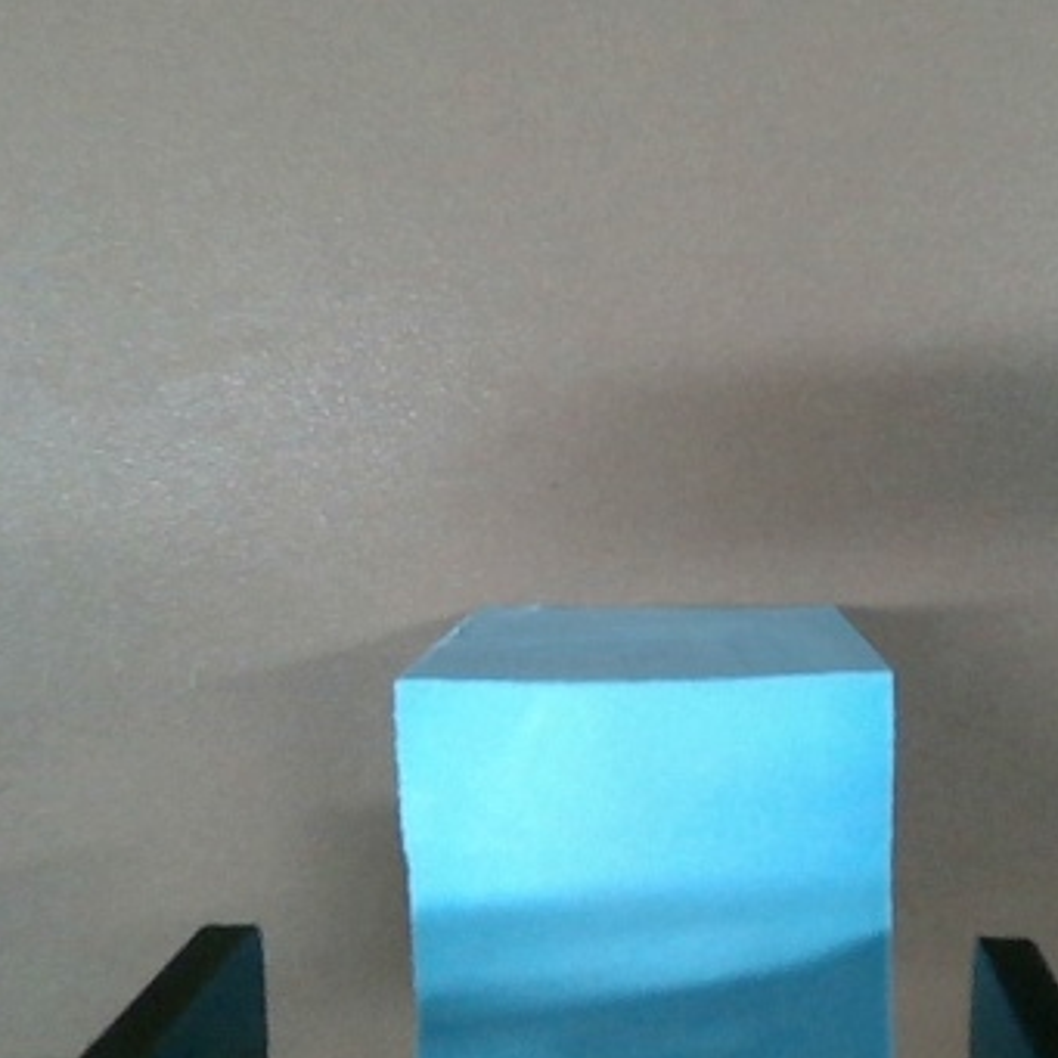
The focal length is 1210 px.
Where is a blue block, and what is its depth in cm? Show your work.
Position in the image: (646, 867)
Opposite edges: (407, 871), (892, 871)
Apparent span = 892 - 407 = 485 px
Actual span ≈ 5.9 cm
Distance = focal length · actual span / apparent span = 1210 · 5.9 / 485 = 14.7 cm
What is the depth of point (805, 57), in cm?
19.7
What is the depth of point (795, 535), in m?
0.20
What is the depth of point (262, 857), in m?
0.21
